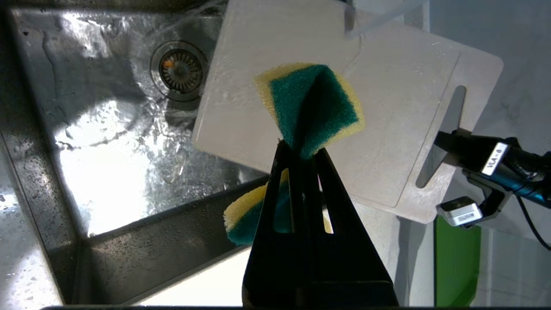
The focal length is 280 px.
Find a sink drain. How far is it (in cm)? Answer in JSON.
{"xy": [178, 60], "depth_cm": 54.1}
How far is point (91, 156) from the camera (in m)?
0.470
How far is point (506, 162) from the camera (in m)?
0.352
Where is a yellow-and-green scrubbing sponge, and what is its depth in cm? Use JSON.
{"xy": [301, 93], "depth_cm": 12.6}
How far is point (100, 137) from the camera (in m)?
0.477
